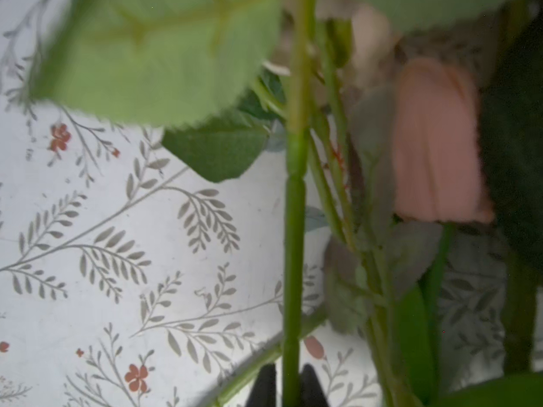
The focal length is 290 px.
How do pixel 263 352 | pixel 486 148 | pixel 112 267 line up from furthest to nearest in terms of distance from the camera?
pixel 112 267
pixel 263 352
pixel 486 148

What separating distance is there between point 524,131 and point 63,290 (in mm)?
188

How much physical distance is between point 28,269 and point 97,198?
0.05m

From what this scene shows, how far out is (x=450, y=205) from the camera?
0.255 ft

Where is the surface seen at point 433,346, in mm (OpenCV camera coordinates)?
(52, 43, 89)

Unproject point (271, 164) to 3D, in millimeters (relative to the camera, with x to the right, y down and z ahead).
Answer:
(0, -15, 120)

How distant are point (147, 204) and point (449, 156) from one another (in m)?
0.12

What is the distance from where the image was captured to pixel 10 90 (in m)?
0.16

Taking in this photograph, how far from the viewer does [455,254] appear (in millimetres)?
100

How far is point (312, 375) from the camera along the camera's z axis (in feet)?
0.27

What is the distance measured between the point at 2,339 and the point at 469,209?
0.22m

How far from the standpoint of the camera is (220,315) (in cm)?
12.5

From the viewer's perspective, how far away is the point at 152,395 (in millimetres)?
134

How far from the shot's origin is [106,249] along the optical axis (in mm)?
141

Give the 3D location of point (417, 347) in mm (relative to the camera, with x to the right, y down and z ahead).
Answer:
(46, 42, 87)

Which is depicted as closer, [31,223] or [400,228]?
[400,228]

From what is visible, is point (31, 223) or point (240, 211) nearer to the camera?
point (240, 211)

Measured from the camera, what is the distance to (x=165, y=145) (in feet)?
0.24

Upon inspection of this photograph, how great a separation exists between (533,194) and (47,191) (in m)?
0.19

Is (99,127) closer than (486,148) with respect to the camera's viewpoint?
No

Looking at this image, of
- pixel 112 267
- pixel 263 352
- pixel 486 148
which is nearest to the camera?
pixel 486 148

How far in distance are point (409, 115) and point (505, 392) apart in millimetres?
74

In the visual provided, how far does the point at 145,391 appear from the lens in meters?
0.14
